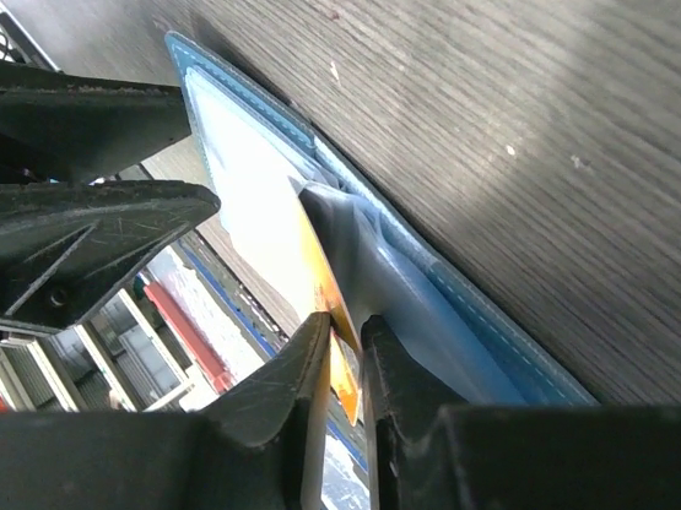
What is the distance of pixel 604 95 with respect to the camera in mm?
65

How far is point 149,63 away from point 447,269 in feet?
0.54

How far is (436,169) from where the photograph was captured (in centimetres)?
10.1

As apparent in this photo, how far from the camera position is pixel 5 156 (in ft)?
0.63

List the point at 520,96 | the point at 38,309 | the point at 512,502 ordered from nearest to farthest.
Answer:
the point at 512,502, the point at 520,96, the point at 38,309

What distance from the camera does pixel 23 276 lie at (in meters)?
0.17

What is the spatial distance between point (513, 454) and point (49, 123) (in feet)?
0.62

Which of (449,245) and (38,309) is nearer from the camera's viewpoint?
(449,245)

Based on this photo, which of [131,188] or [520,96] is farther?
[131,188]

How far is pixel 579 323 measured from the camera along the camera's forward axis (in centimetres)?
9.3

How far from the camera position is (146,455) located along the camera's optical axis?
1.28 inches

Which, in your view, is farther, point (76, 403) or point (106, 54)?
point (76, 403)

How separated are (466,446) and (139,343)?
14.084 ft

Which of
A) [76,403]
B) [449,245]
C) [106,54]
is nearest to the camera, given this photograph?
[449,245]

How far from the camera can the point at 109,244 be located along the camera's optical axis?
0.570ft

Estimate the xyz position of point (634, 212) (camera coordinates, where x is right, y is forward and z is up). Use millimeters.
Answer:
(40, 71, 6)

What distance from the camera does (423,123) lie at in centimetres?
9.7

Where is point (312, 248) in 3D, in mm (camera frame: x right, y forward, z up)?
(-7, 140, 2)

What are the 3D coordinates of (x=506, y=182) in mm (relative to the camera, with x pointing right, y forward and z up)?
(28, 88, 12)

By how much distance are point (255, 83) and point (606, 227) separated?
0.10 m

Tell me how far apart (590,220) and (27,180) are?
0.20 m

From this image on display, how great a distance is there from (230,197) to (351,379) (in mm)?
75

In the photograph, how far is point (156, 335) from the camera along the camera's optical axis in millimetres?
3974
